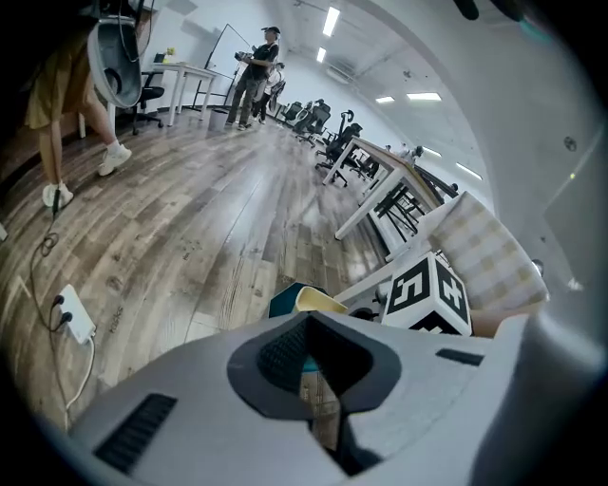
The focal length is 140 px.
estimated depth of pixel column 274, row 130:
320 centimeters
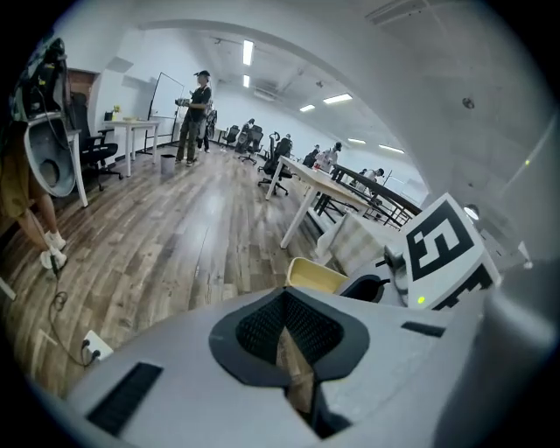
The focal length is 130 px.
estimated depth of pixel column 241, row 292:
82 centimeters
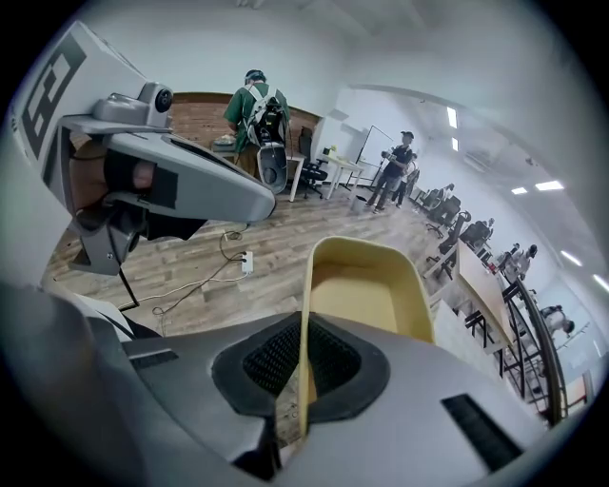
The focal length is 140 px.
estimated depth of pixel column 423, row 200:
495 centimeters
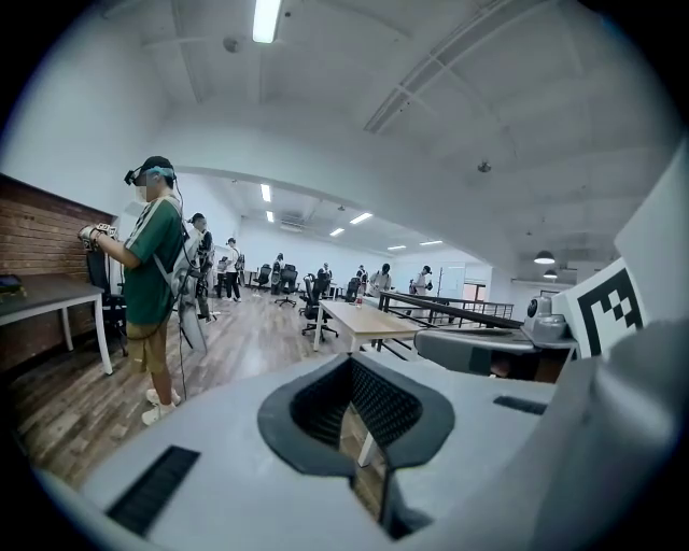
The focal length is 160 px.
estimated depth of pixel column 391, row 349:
211 centimeters
